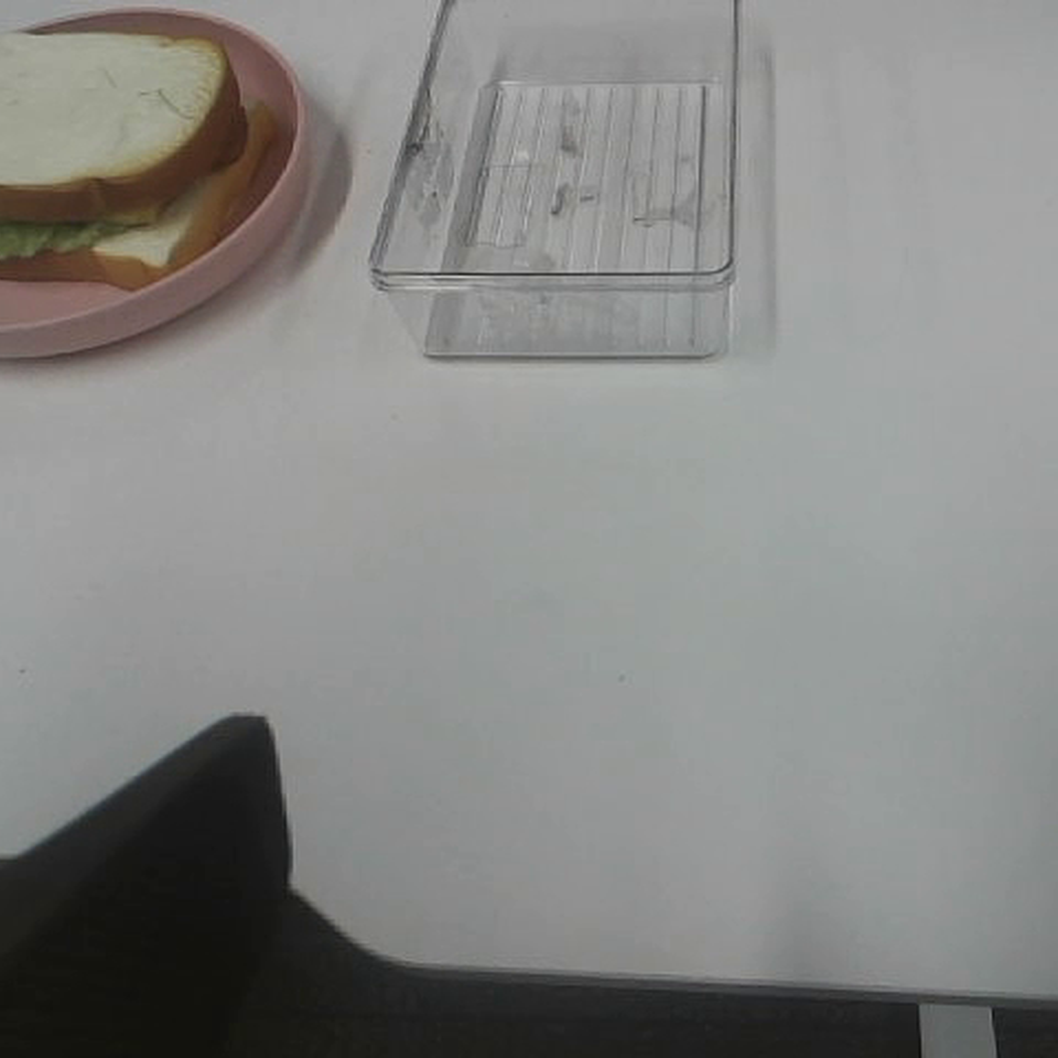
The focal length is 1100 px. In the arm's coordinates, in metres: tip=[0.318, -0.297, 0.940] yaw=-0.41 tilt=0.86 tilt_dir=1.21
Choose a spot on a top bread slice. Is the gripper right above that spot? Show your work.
Top bread slice: at (89, 126)
Going straight down, the gripper lands at: (690, 961)
Offset right in the image ≈ -0.236 m
Offset up in the image ≈ 0.308 m
Image right, in the arm's axes = (cos(yaw), sin(yaw)) = (cos(-0.41), sin(-0.41)) = (0.917, -0.399)
Image up, in the arm's axes = (-sin(yaw), cos(yaw)) = (0.399, 0.917)
Move = offset right * image right + offset up * image up = -0.236 * (0.917, -0.399) + 0.308 * (0.399, 0.917) = (-0.094, 0.377) m
New position = tip + move = (0.318, -0.297) + (-0.094, 0.377) = (0.224, 0.080) m
Distance to move = sqrt((-0.094)^2 + 0.377^2) = 0.389 m
Lined up (within 0.02 m)? 0.389 >= 0.02, so no
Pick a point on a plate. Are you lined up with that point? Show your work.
Plate: at (16, 320)
Going straight down, the gripper lands at: (690, 961)
Offset right in the image ≈ -0.270 m
Offset up in the image ≈ 0.245 m
Image right, in the arm's axes = (cos(yaw), sin(yaw)) = (cos(-0.41), sin(-0.41)) = (0.917, -0.399)
Image up, in the arm's axes = (-sin(yaw), cos(yaw)) = (0.399, 0.917)
Move = offset right * image right + offset up * image up = -0.270 * (0.917, -0.399) + 0.245 * (0.399, 0.917) = (-0.150, 0.332) m
New position = tip + move = (0.318, -0.297) + (-0.150, 0.332) = (0.168, 0.035) m
Distance to move = sqrt((-0.150)^2 + 0.332^2) = 0.364 m
Lined up (within 0.02 m)? 0.364 >= 0.02, so no
